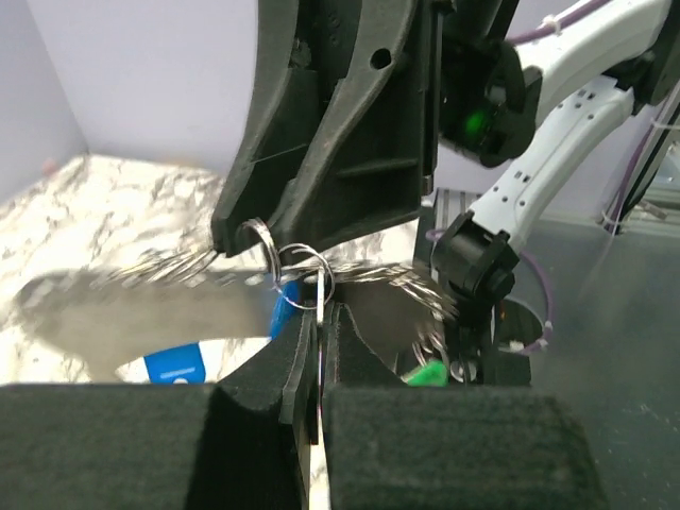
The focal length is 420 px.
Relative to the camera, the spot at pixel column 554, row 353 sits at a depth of 51 centimeters.
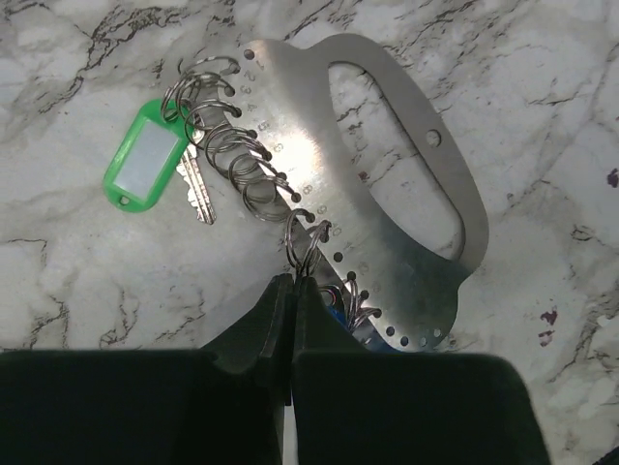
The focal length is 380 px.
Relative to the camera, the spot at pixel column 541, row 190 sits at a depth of 19 centimeters.
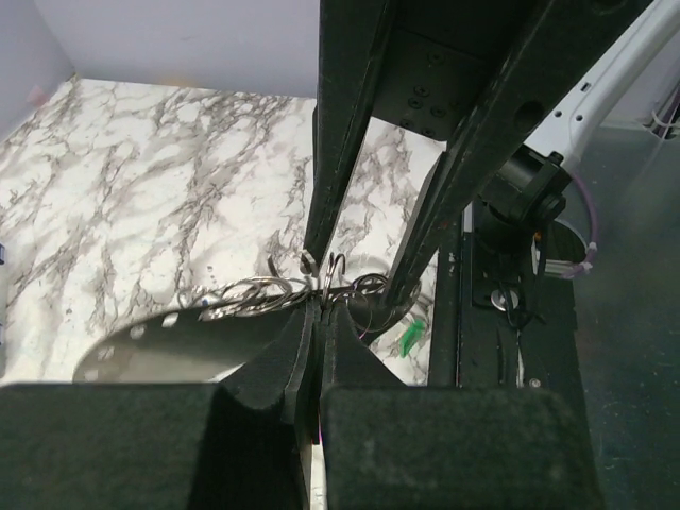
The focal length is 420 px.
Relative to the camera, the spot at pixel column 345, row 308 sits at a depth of 14 centimeters.
